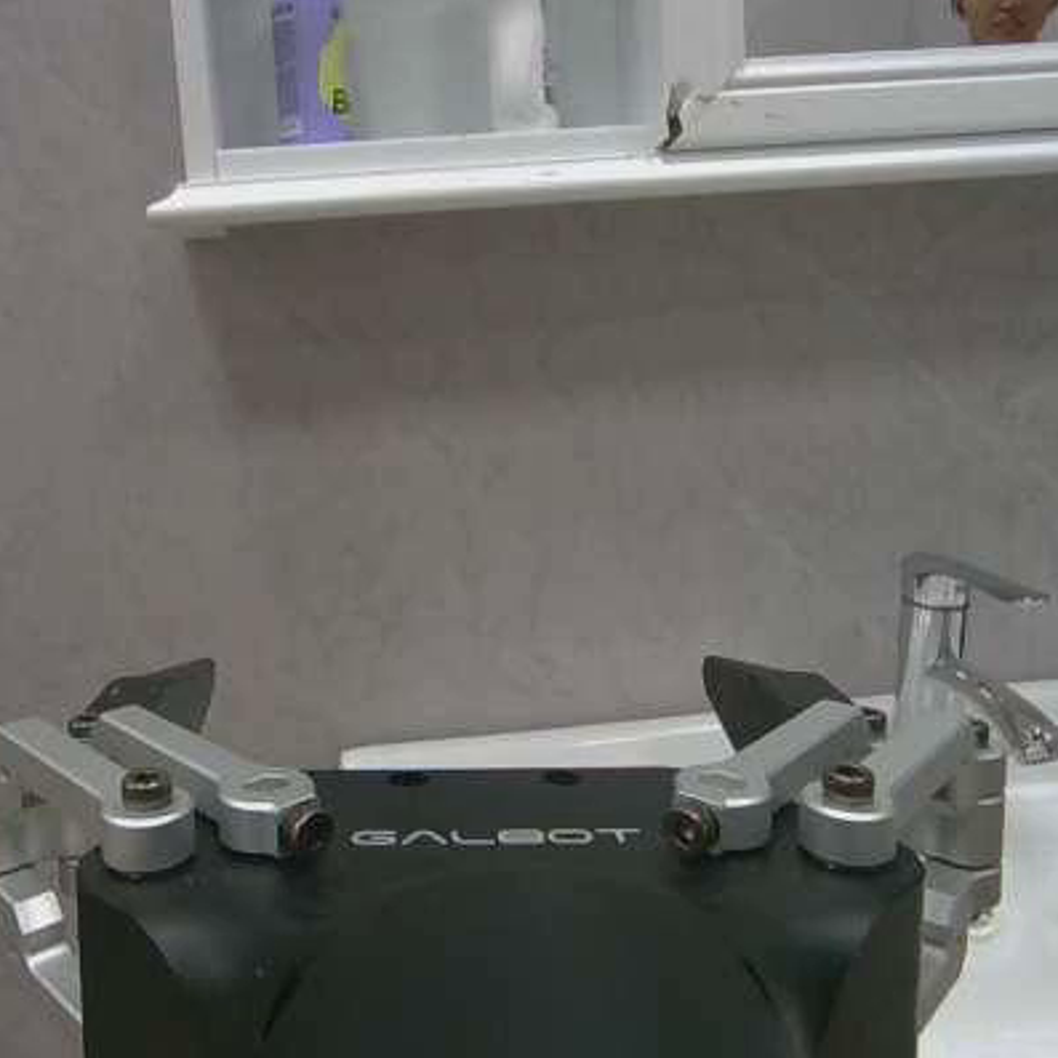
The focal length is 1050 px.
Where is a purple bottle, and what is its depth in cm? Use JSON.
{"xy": [310, 57], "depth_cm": 61.0}
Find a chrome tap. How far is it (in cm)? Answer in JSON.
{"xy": [939, 584], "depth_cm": 65.3}
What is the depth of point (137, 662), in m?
0.723
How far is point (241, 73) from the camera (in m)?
0.675
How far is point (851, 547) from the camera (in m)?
0.743
